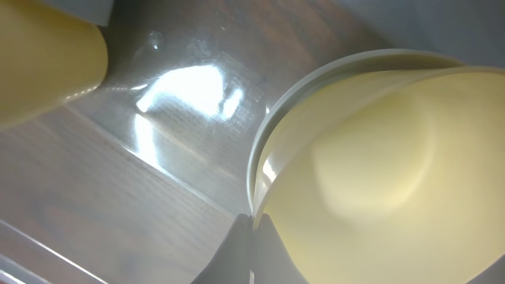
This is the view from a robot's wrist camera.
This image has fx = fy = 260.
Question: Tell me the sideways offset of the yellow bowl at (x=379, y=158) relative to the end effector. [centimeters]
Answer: right: 7.9 cm

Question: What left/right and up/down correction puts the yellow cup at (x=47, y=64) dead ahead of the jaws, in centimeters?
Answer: left: 9.2 cm, up: 5.5 cm

